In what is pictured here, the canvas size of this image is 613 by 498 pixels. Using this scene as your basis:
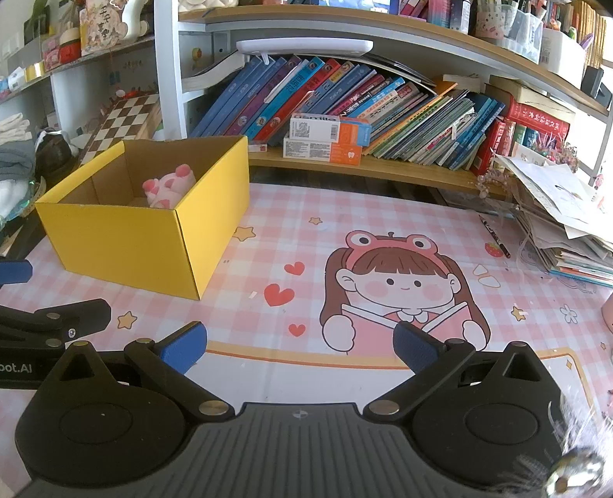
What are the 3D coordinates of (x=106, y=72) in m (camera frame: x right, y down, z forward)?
(-0.626, -0.568, 0.624)

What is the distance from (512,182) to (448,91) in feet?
0.781

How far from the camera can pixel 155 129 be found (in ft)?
1.677

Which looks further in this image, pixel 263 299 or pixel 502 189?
pixel 502 189

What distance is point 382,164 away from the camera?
542mm

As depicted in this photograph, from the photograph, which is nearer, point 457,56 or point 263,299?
point 263,299

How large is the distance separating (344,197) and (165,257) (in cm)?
33.0

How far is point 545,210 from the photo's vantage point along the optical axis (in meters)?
0.375

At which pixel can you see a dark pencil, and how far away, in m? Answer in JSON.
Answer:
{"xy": [495, 237], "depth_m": 0.441}

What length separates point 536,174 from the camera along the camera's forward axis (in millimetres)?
390

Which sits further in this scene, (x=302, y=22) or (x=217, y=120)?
(x=217, y=120)

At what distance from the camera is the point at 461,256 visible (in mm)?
399

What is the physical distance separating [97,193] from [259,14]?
0.405 metres

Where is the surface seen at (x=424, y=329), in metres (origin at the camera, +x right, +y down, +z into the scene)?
(0.131, 0.089, 0.294)

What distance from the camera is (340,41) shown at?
13.97 inches

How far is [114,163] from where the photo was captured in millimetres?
399

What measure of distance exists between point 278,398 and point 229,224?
0.236 metres

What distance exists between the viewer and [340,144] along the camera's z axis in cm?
50.4
